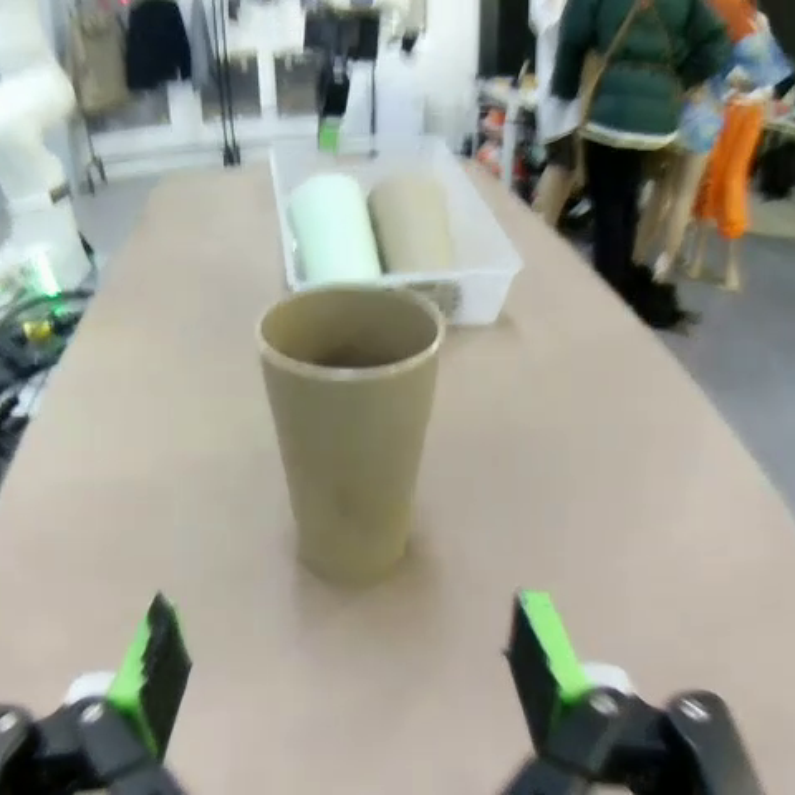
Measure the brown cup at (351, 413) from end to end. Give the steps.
Real size ≈ 16.6 cm
Endpoints: (351, 287), (351, 582)
Apparent size = 582 − 287 = 295 px
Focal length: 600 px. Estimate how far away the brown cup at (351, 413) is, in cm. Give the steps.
Depth = focal length × real size ÷ apparent size = 600 × 16.6 ÷ 295 = 33.8 cm
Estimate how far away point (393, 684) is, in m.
0.293
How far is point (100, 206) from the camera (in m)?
3.372
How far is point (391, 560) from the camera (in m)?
0.343
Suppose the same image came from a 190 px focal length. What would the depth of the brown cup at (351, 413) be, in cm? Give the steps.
Depth = focal length × real size ÷ apparent size = 190 × 16.6 ÷ 295 = 10.7 cm
